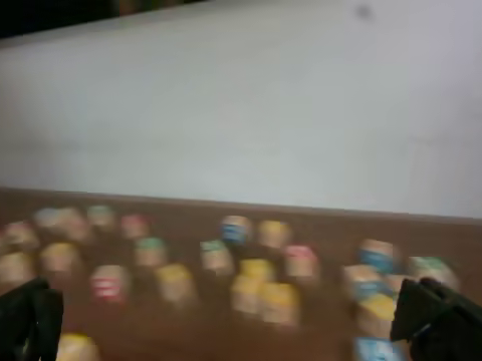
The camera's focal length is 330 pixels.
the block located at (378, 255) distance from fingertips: 40.1 centimetres.
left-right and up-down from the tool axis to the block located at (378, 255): 21.5 centimetres to the right; 19.6 centimetres down.
